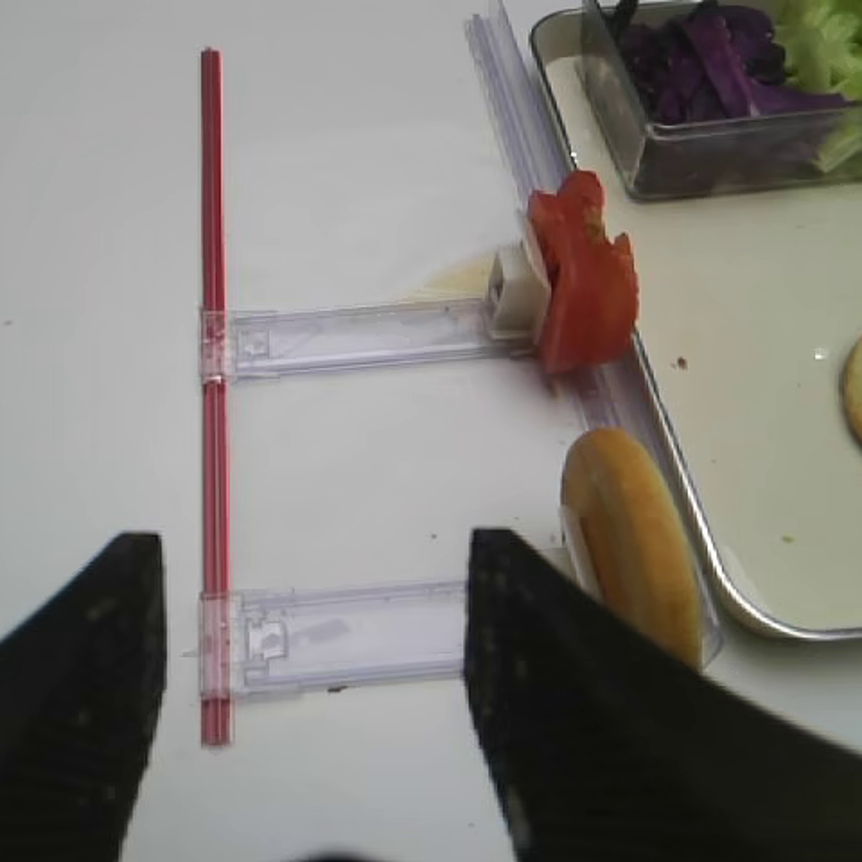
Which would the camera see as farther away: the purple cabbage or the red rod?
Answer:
the purple cabbage
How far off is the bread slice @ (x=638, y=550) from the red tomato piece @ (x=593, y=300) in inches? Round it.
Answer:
about 5 in
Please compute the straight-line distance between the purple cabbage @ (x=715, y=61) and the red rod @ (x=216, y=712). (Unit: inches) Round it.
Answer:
about 16 in
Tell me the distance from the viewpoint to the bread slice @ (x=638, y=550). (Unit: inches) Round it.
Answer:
about 10 in
